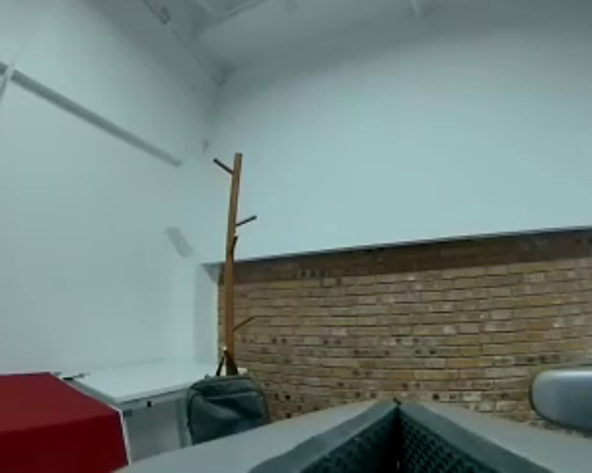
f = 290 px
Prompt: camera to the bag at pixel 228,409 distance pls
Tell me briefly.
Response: 0.9 metres or so.

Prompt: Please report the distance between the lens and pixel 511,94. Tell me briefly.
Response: 1.2 metres, roughly.

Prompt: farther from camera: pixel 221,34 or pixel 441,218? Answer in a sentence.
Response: That's pixel 221,34.

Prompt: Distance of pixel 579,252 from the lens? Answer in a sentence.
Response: I'd estimate 1.0 metres.

